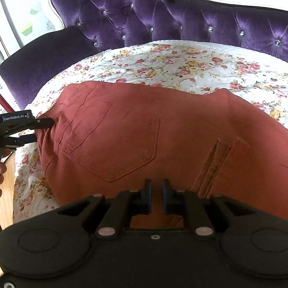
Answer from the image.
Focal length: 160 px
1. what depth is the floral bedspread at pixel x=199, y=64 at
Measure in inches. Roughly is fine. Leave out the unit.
12
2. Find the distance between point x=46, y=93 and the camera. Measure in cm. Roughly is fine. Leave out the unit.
41
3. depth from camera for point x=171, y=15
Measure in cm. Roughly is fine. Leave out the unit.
38
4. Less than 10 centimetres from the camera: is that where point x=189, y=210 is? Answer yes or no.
yes
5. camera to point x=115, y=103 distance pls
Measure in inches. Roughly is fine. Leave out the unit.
9
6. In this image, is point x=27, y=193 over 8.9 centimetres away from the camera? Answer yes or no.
yes
